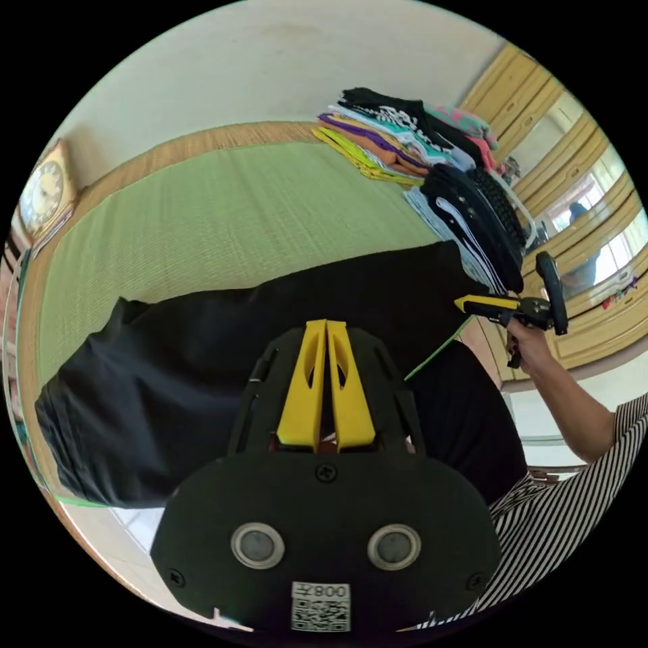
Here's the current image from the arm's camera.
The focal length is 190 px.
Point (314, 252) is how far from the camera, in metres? Approximately 0.405 m.
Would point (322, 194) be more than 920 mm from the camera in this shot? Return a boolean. False
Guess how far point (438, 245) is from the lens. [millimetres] Roughly 475 mm.
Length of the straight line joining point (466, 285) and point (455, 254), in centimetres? ~11.1 cm
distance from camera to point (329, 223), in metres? It's about 0.444 m away.
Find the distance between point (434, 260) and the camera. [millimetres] Maybe 450 mm.
